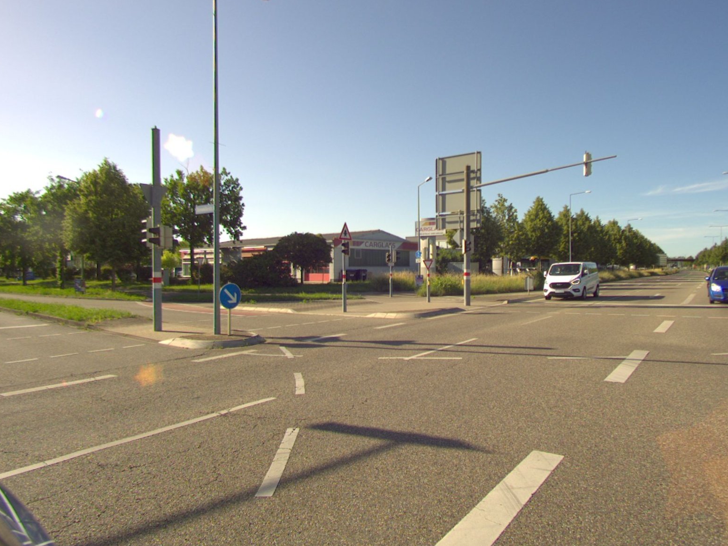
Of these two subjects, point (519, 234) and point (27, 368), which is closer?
point (27, 368)

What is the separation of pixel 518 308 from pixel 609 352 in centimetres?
1200

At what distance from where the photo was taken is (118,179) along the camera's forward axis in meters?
35.3

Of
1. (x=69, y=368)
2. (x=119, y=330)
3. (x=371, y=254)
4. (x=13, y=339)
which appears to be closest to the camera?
(x=69, y=368)

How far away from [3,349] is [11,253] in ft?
152

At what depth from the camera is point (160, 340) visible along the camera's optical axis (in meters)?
11.8

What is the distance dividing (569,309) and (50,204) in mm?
42045

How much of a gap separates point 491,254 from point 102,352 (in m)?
35.8

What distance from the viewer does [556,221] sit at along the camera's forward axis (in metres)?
67.4

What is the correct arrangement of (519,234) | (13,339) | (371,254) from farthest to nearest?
(371,254)
(519,234)
(13,339)

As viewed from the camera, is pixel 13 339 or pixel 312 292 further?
pixel 312 292

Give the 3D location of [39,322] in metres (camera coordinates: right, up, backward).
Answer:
(-11.47, -1.72, -16.97)

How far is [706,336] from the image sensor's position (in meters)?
10.4

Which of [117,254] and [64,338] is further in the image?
[117,254]

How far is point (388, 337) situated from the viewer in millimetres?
11582

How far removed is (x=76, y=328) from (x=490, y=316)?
13523 millimetres

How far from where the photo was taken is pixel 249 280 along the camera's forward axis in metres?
37.7

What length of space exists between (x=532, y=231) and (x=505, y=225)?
11.1 metres

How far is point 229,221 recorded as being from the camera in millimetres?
42073

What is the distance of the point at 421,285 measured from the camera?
37549 millimetres

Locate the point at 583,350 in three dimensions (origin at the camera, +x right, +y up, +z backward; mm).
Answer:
(4258, -1467, -8952)

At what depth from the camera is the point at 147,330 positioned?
14.0 m

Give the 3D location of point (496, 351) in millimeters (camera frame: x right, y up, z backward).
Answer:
(2611, -1492, -9104)
